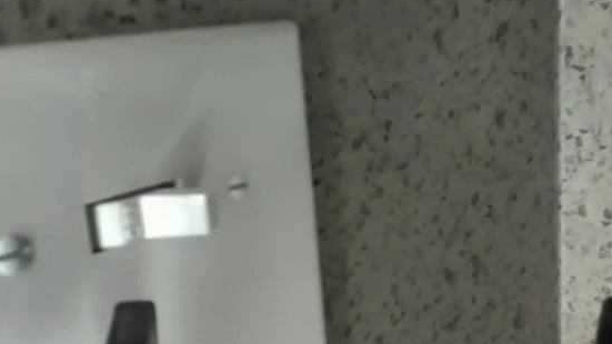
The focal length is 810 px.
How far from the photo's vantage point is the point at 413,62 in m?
0.24

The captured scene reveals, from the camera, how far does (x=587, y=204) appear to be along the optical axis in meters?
0.32

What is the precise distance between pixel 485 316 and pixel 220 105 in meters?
0.15

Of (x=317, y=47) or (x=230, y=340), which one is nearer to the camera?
(x=230, y=340)

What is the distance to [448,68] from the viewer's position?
26.1 centimetres

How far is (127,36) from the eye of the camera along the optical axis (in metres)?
0.16

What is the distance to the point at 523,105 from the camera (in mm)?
302

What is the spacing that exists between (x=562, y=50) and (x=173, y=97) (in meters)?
0.20

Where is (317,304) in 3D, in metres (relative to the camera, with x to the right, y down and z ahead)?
(0.003, 0.035, 0.210)

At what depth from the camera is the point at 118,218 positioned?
157 millimetres

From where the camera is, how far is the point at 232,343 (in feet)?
0.61

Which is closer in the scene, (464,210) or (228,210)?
(228,210)

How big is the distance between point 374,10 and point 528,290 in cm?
14.0

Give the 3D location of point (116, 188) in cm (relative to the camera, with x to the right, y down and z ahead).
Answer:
(-3.7, 0.3, 15.8)

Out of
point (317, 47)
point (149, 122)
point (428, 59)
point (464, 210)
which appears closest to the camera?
point (149, 122)

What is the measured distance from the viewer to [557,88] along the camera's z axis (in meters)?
0.32

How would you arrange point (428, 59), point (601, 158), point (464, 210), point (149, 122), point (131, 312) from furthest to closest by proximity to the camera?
1. point (601, 158)
2. point (464, 210)
3. point (428, 59)
4. point (149, 122)
5. point (131, 312)

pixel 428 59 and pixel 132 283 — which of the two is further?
pixel 428 59

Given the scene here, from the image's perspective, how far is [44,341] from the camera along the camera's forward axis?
0.15 meters

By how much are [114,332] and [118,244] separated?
27 mm

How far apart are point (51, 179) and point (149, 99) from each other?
29 mm

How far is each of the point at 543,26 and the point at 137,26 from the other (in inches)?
7.40

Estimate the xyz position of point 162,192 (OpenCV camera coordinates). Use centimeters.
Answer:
(-2.9, 0.4, 16.4)
